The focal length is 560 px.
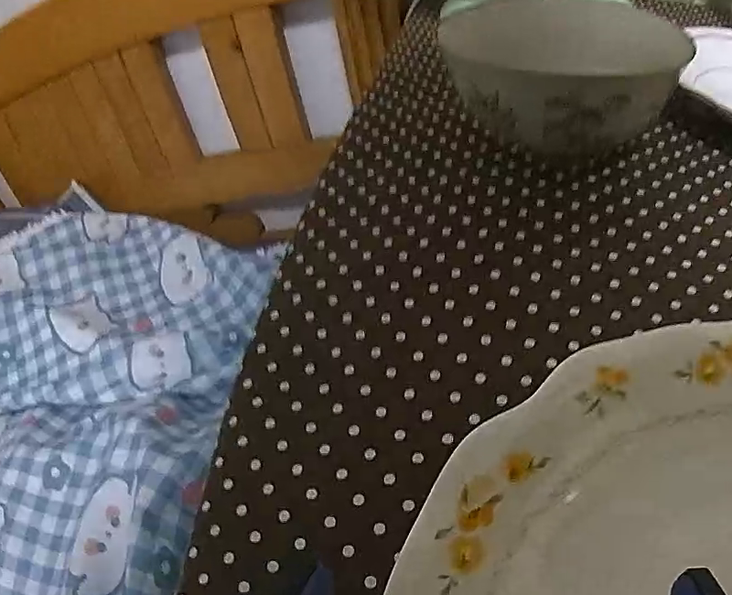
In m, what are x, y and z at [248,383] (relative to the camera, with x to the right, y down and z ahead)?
(-0.047, 0.032, 0.217)

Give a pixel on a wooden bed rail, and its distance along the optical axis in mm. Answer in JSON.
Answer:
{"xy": [145, 75], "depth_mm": 648}

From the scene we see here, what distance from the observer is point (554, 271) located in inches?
8.77

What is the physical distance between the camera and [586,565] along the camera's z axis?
0.130 metres

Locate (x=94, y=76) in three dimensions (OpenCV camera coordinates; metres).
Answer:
(-0.372, -0.306, 0.651)

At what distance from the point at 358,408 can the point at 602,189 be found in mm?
162

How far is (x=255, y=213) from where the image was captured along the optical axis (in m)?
0.811

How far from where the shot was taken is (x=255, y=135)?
2.305 feet

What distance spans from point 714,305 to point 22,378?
66.5 cm

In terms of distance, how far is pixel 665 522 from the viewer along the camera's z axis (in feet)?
0.433

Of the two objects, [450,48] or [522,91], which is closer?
[522,91]

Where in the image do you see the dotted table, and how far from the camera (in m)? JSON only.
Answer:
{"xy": [493, 259], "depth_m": 0.234}

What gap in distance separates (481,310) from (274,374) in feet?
0.276

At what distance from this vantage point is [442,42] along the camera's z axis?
249 millimetres

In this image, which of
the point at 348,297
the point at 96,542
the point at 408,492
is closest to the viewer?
the point at 408,492

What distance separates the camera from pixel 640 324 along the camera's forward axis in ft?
0.644

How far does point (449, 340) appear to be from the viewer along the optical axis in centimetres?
21.0

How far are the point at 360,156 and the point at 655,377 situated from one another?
0.215 metres

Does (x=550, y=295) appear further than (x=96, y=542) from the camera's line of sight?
No
